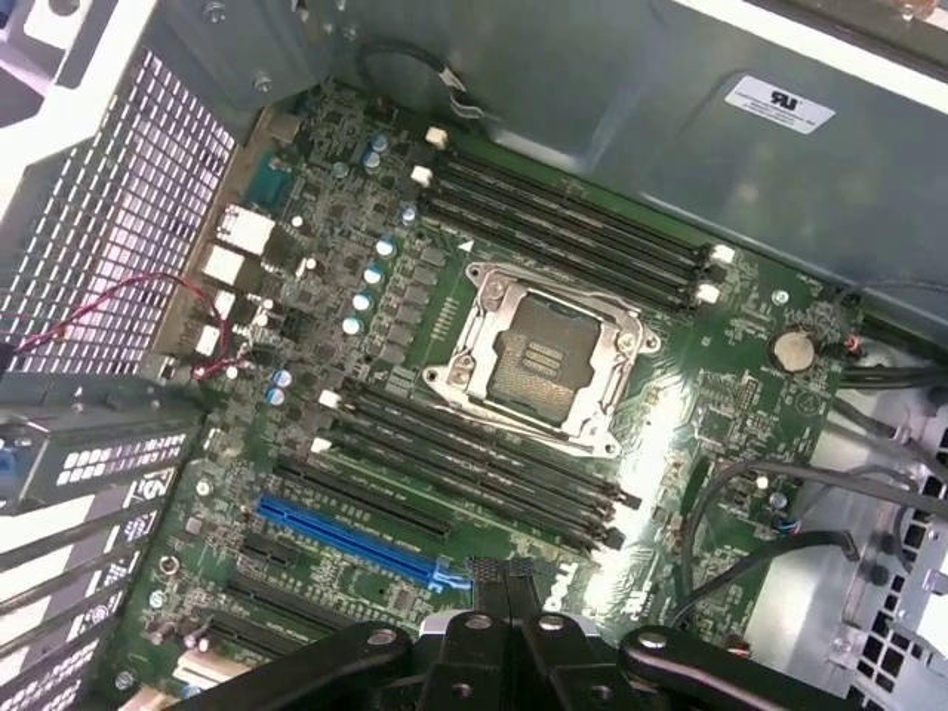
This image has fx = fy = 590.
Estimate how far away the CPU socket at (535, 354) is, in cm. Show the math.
True size: about 8.3 cm
Opposite edges: (464, 330), (624, 386)
Apparent size = sqrt((624 - 464)^2 + (386 - 330)^2) = 170 px
Distance = focal length * true size / apparent size = 590 * 8.3 / 170 = 28.8 cm
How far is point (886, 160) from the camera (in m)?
0.18
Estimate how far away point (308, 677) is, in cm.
8.7
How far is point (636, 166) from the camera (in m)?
0.26
